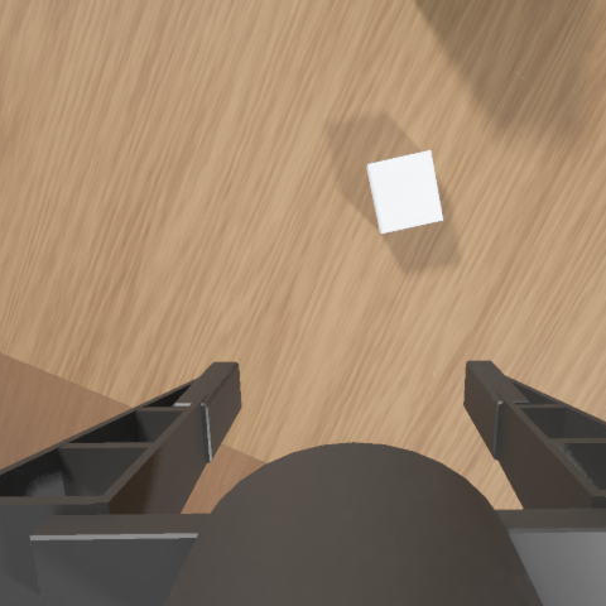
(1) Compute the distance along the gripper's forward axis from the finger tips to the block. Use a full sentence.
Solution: The remaining forward travel before the fingers are even with the block is 13.6 cm.
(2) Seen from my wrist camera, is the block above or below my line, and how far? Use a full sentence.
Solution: In the end effector's frame, the block's up/down displacement from the approach line is 7.8 cm up.
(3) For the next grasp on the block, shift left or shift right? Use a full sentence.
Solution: In this image, the block sits on the gripper's right.
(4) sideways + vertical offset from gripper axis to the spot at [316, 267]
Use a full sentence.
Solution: The end effector points straight at the spot at [316, 267] after shifting 2.7 cm to the left and 2.6 cm up.
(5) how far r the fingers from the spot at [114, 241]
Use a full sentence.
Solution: From the end effector fingertips to the spot at [114, 241] it is 24.3 cm.
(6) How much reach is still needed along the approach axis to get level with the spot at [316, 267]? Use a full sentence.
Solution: Projected onto the approach axis, the distance from the fingertips to the spot at [316, 267] comes to 16.2 cm.
